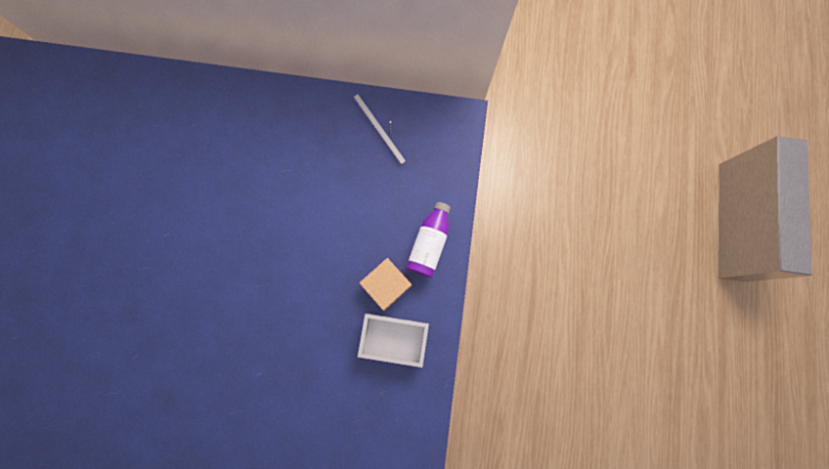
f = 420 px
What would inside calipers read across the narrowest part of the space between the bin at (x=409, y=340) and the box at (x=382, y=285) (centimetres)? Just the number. 1.2
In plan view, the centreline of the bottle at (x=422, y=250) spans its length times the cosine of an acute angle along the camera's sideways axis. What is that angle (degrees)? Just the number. 70
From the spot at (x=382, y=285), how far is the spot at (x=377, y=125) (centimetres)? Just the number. 33.6
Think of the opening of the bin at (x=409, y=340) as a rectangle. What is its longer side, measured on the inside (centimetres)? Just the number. 10.5
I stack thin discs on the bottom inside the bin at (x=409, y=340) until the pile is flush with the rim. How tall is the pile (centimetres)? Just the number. 3.9
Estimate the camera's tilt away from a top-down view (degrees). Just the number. 10
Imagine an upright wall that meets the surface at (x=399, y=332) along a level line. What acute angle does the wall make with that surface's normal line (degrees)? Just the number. 0
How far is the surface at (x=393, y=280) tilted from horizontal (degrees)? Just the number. 0
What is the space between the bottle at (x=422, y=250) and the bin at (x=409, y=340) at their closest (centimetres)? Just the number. 8.7
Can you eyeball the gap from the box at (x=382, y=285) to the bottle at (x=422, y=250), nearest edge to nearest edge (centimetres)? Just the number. 1.4
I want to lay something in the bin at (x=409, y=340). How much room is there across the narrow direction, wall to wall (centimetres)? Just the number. 6.4
